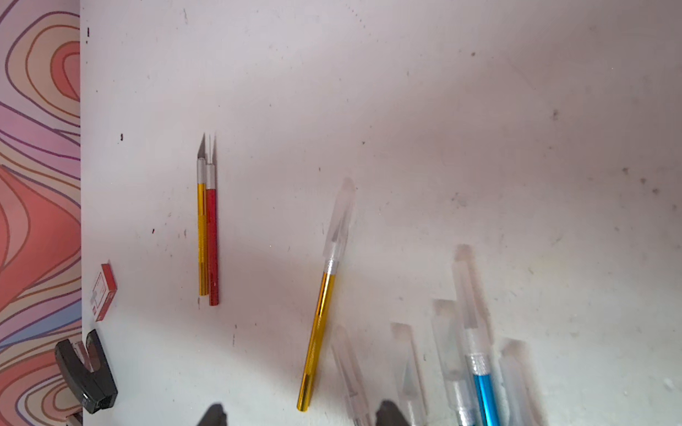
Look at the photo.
| line length the bare gold knife at (x=201, y=236) to the surface at (x=178, y=247) | 5.3 centimetres |
| camera-to-surface at (x=534, y=50) distance | 17.6 centimetres |
| range delta the surface at (x=104, y=318) minus the surface at (x=566, y=303) | 30.5 centimetres |
| distance camera to the bare gold knife at (x=201, y=236) | 32.3 centimetres |
| proximity winner the surface at (x=250, y=93) vs the surface at (x=178, y=247) | The surface at (x=250, y=93) |
